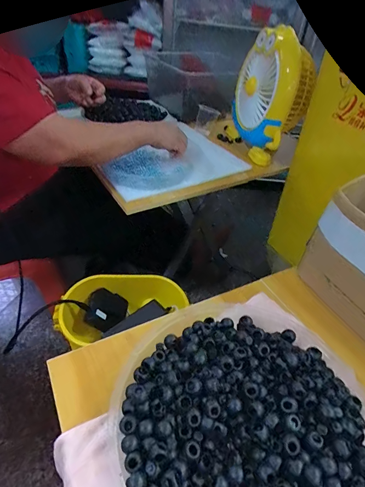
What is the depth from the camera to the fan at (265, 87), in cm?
76.3
